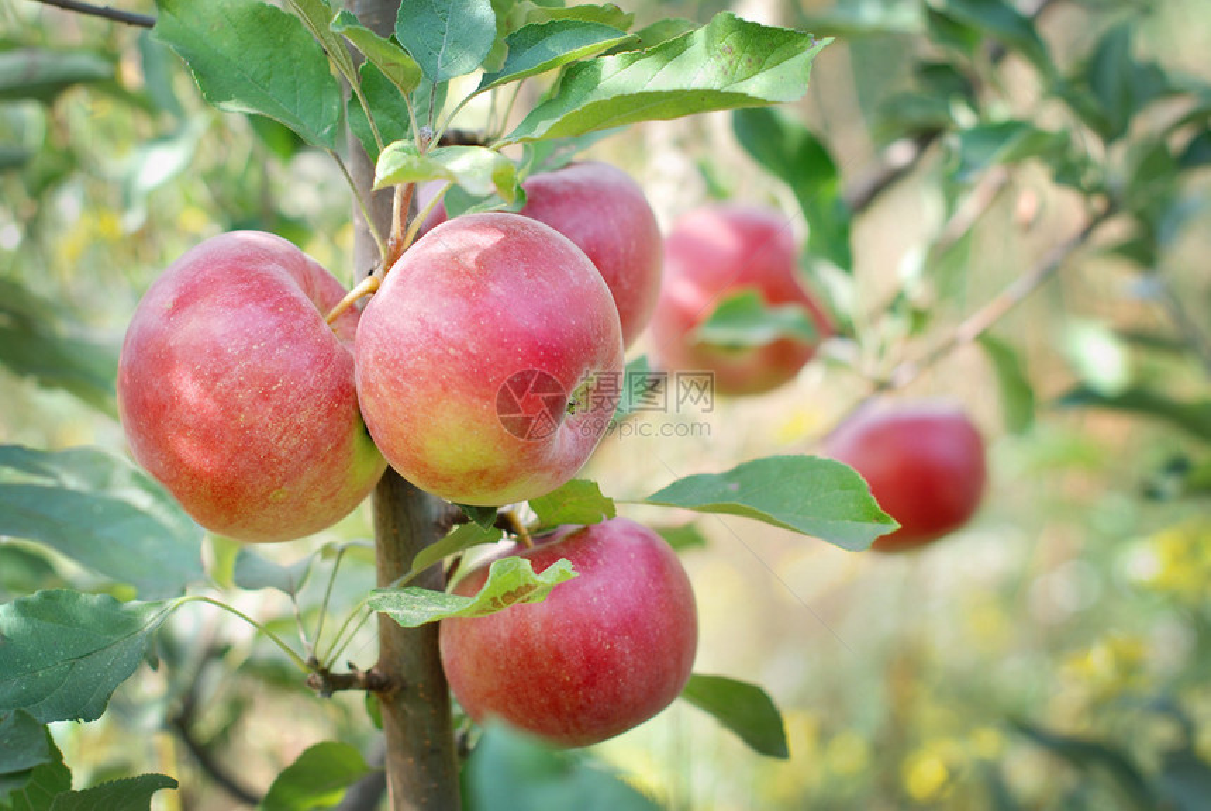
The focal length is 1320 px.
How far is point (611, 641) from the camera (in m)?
0.357
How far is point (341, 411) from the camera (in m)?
0.337
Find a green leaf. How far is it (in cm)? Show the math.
Location: (678, 80)
Edge pixels: (509, 134), (827, 41)
Apparent span = √((827 − 509)² + (134 − 41)²) = 331 px
Physical span ≈ 7.8 cm
Distance from the camera = focal length × physical span ÷ apparent span = 1320 × 7.8 ÷ 331 = 31.1 cm
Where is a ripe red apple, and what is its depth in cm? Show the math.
Location: (247, 389)
Edge pixels: (204, 242), (289, 538)
Apparent span = √((289 − 204)² + (538 − 242)²) = 308 px
Physical span ≈ 7.7 cm
Distance from the camera = focal length × physical span ÷ apparent span = 1320 × 7.7 ÷ 308 = 33.0 cm
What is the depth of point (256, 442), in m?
0.327
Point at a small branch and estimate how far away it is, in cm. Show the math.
Location: (348, 682)
Edge pixels: (307, 682), (390, 680)
Apparent span = √((390 − 307)² + (682 − 680)²) = 83 px
Physical span ≈ 2.3 cm
Distance from the camera = focal length × physical span ÷ apparent span = 1320 × 2.3 ÷ 83 = 36.6 cm
